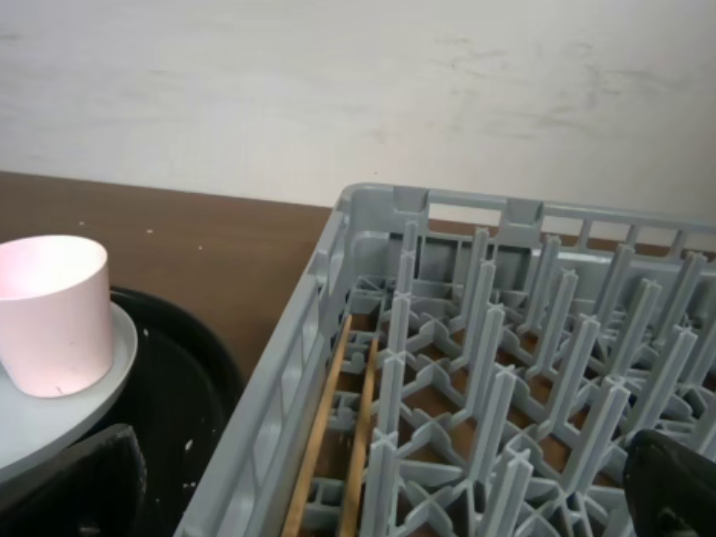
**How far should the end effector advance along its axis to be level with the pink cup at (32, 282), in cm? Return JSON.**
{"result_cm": 21.5}

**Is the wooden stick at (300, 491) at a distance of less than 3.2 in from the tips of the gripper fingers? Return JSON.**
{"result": false}

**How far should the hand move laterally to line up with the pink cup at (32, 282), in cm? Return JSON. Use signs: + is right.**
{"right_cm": -22.5}

